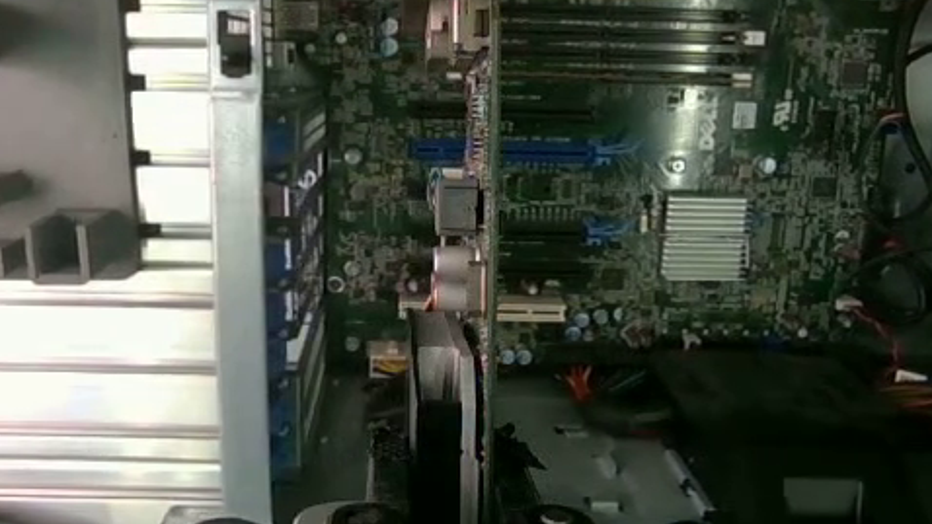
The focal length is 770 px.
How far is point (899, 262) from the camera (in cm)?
39.4
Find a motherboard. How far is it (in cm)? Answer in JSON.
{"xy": [675, 90], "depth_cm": 38.1}
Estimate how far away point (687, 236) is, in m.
0.40
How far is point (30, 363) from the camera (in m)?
0.43
